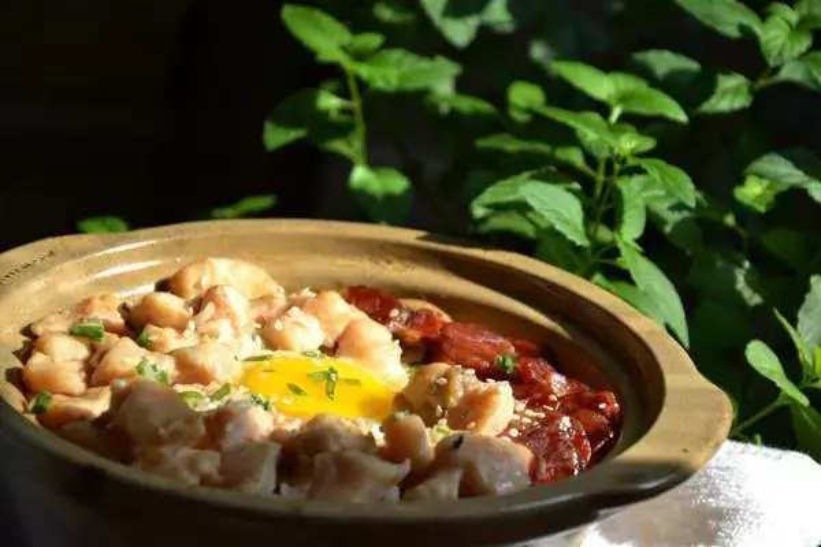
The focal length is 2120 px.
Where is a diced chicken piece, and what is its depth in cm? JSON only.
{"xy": [222, 275], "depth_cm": 65.5}
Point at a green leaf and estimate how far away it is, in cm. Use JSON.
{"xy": [405, 71], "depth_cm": 78.9}
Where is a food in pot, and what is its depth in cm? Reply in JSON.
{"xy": [311, 390], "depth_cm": 60.9}
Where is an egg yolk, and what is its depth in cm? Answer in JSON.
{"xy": [319, 387], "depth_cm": 61.0}
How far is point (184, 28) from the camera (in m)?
0.992
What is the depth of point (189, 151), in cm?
94.7
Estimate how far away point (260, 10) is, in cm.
91.2
